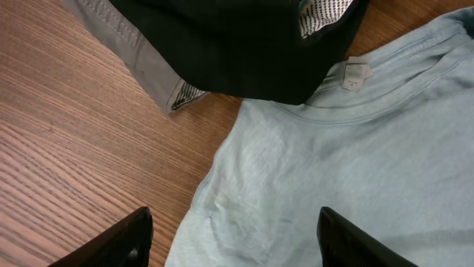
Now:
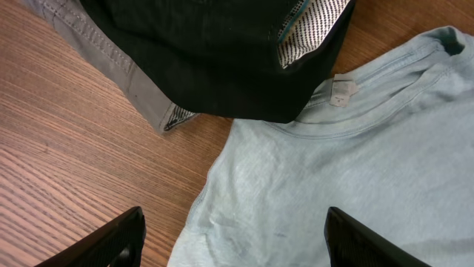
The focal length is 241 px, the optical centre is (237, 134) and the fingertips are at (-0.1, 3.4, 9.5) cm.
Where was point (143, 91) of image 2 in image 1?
[150, 67]
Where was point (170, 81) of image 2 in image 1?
[180, 56]
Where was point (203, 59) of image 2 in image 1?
[215, 31]
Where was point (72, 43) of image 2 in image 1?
[77, 15]
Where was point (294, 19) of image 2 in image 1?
out of view
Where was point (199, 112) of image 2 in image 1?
[209, 90]
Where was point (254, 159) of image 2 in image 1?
[262, 142]
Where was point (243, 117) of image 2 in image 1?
[254, 97]
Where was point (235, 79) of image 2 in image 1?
[247, 54]
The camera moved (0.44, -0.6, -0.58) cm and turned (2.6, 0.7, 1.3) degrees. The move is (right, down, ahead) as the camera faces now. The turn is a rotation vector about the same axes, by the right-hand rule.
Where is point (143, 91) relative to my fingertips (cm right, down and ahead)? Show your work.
In image 1: (150, 67)
Lens distortion: small
Corrected for the turn = (150, 67) rotated by (-2.6, -0.7, -1.3) degrees = (146, 80)
Parallax in y = 80 - 91 = -11 px
Pixels from centre = 80 - 134 = -54 px
Depth = (focal length * move down - pixels from centre * move ahead) / parallax = (241 * (-0.6) - (-54) * (-0.58)) / (-11) = (-144.6 - 31.32) / (-11) = -175.92 / (-11) = 16.0 cm
Right of the camera = (x - centre x) * depth / focal length = (143 - 237) * 16.0 / 241 = -6.2 cm
Down from the camera = (y - centre y) * depth / focal length = (91 - 134) * 16.0 / 241 = -2.9 cm
Offset = (right, down, depth) - fingertips = (-6.2, -2.9, 16.0) - (-0.1, 3.4, 9.5) = (-6.1, -6.3, 6.5) cm
Would closing now pinch that exact spot? no
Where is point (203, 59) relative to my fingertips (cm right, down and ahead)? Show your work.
In image 1: (215, 31)
Lens distortion: small
Corrected for the turn = (215, 31) rotated by (-2.6, -0.7, -1.3) degrees = (210, 44)
Parallax in y = 44 - 59 = -15 px
Pixels from centre = 44 - 134 = -90 px
Depth = (focal length * move down - pixels from centre * move ahead) / parallax = (241 * (-0.6) - (-90) * (-0.58)) / (-15) = (-144.6 - 52.2) / (-15) = -196.8 / (-15) = 13.1 cm
Right of the camera = (x - centre x) * depth / focal length = (203 - 237) * 13.1 / 241 = -1.8 cm
Down from the camera = (y - centre y) * depth / focal length = (59 - 134) * 13.1 / 241 = -4.1 cm
Offset = (right, down, depth) - fingertips = (-1.8, -4.1, 13.1) - (-0.1, 3.4, 9.5) = (-1.7, -7.5, 3.6) cm
Would closing now pinch that exact spot? no
